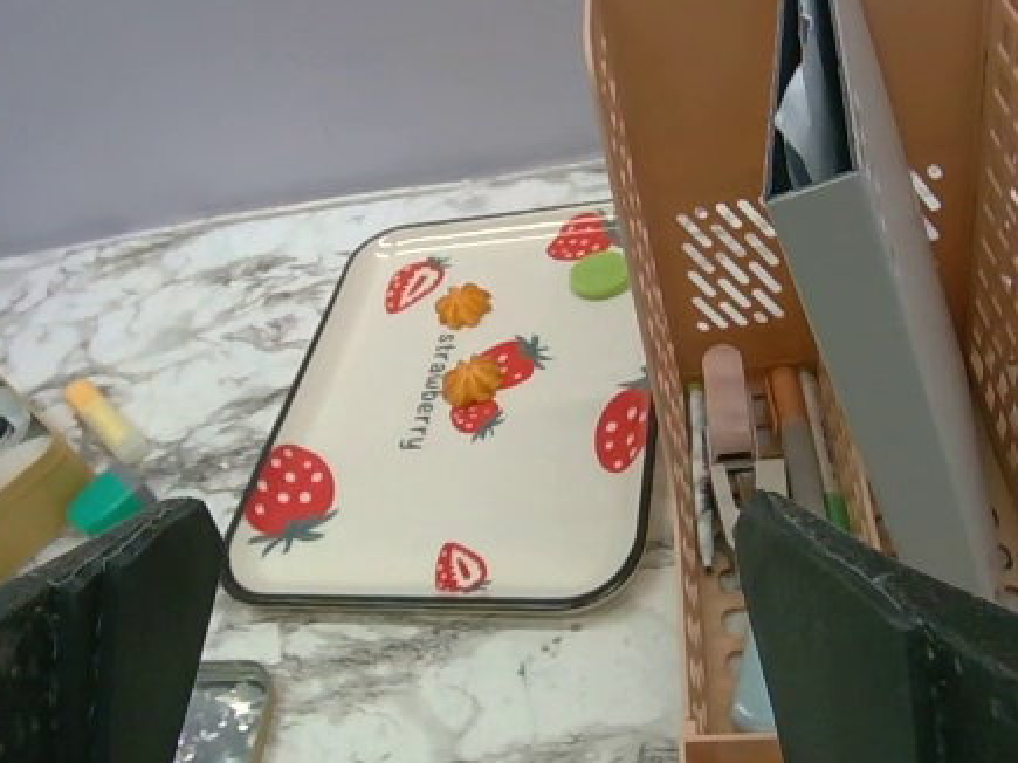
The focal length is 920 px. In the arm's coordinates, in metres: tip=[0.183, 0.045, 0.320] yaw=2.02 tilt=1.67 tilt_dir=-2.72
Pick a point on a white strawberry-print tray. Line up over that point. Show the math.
White strawberry-print tray: at (389, 495)
Spot straight below the gripper: below the picture
Gap right in the picture: about -0.155 m
Gap up in the picture: about 0.282 m
Picture right, in the arm's axes = (cos(yaw), sin(yaw)) = (cos(2.02), sin(2.02)) = (-0.434, 0.901)
Picture up, in the arm's axes = (-sin(yaw), cos(yaw)) = (-0.901, -0.434)
Move = gap right * picture right + gap up * picture up = -0.155 * (-0.434, 0.901) + 0.282 * (-0.901, -0.434) = (-0.187, -0.262) m
New position = tip + move = (0.183, 0.045) + (-0.187, -0.262) = (-0.004, -0.217) m
Distance to move = sqrt((-0.187)^2 + (-0.262)^2) = 0.322 m
Lined up before moving (within 0.02 m)? 0.322 >= 0.02, so no
